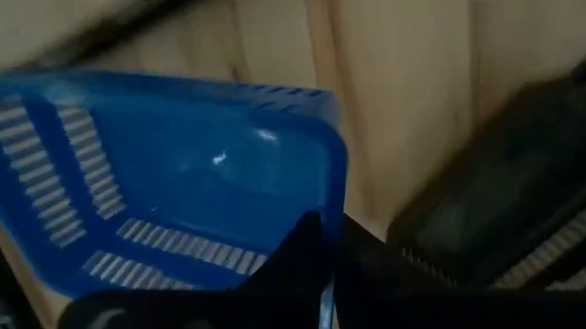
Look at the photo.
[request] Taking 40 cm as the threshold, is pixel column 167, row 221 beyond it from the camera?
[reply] no
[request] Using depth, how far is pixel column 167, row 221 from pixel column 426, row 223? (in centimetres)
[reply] 15.9 cm
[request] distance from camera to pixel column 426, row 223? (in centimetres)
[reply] 21.2 cm
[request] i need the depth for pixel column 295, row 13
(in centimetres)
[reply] 18.9 cm
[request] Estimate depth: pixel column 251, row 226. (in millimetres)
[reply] 163 mm
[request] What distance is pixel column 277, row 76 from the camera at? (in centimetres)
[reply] 20.1 cm
